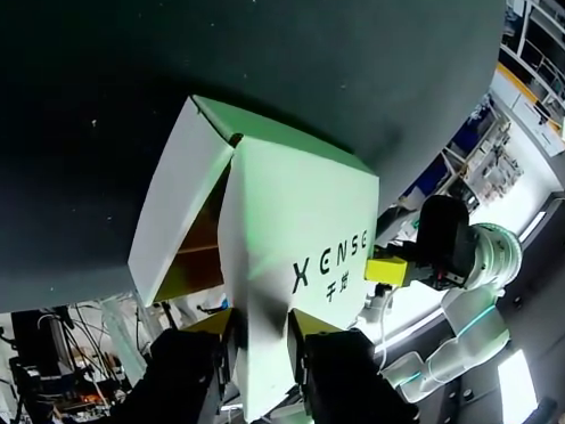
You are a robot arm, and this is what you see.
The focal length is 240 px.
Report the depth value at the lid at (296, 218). 11.0 cm
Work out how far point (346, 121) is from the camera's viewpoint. 19.7 cm
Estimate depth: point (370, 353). 6.9 cm
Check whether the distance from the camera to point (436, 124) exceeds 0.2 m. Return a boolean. true
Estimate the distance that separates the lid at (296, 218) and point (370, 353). 6.6 cm
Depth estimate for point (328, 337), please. 7.7 cm
